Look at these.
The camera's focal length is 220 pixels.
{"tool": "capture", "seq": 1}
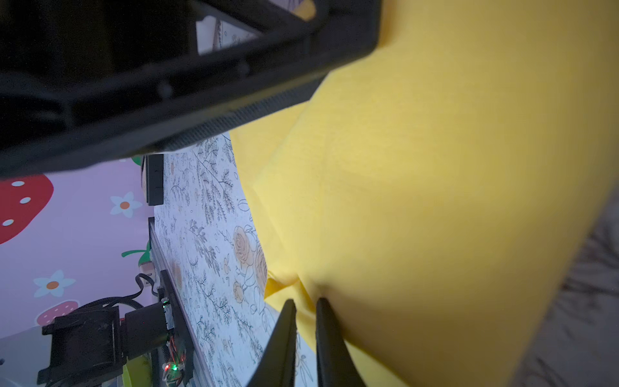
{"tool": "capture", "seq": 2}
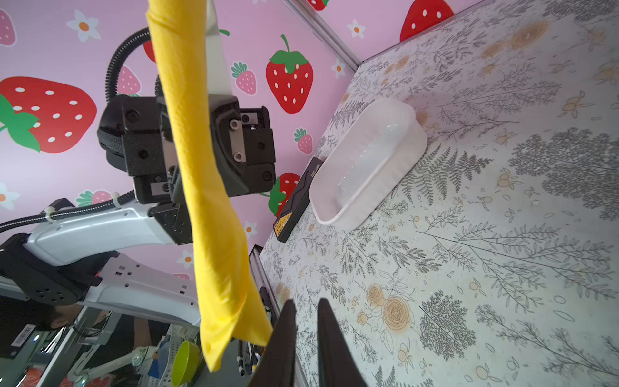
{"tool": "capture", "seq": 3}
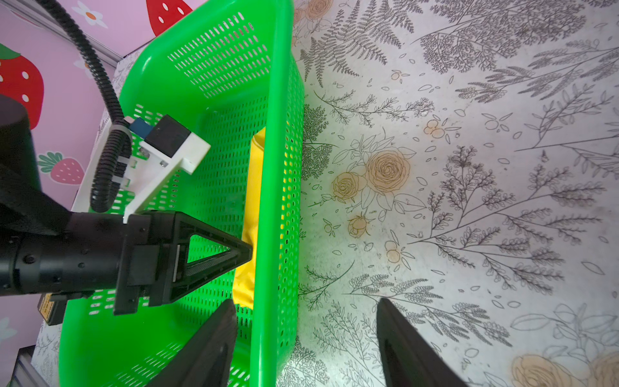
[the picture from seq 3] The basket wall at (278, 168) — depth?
13.9 cm.

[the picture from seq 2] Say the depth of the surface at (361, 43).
71.0 cm.

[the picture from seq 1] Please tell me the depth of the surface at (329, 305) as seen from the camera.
8.7 cm.

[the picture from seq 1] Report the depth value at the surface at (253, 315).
15.7 cm.

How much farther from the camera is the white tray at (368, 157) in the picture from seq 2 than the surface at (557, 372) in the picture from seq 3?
34.9 cm.

